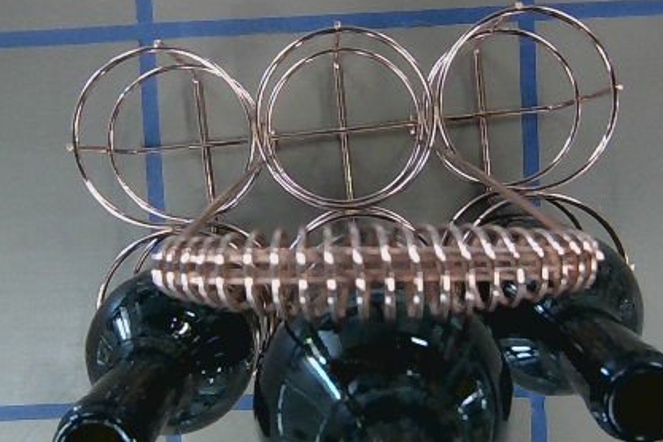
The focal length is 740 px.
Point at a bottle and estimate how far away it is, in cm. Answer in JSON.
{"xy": [170, 361], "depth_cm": 26.3}
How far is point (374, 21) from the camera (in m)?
0.457
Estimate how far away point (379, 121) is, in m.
0.461
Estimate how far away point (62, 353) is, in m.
0.476
